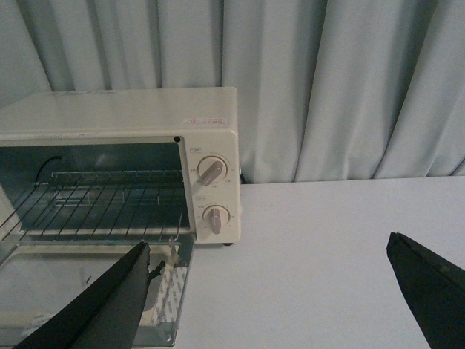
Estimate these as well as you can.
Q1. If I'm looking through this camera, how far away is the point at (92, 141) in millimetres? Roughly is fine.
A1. 349

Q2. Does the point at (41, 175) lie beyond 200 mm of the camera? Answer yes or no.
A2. yes

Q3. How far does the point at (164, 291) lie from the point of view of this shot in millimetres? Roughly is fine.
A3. 398

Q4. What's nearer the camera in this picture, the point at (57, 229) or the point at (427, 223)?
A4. point at (57, 229)

